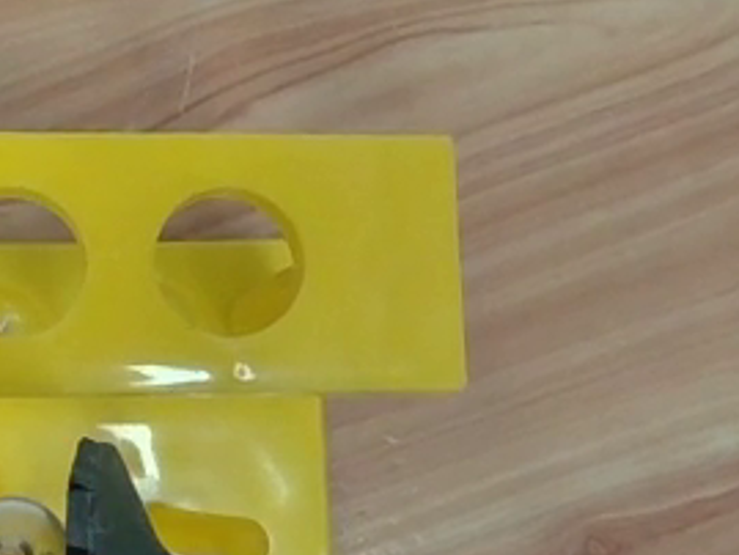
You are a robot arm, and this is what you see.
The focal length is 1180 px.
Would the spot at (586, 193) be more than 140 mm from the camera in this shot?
yes
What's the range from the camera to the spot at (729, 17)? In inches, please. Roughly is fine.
The camera is 12 in from the spot at (729, 17).
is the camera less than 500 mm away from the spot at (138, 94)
yes
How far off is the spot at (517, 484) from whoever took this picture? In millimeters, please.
Approximately 278 mm.
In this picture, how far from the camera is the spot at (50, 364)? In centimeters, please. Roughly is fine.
Looks like 16 cm.
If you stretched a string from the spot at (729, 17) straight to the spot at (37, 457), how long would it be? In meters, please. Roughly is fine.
Estimated: 0.20 m.
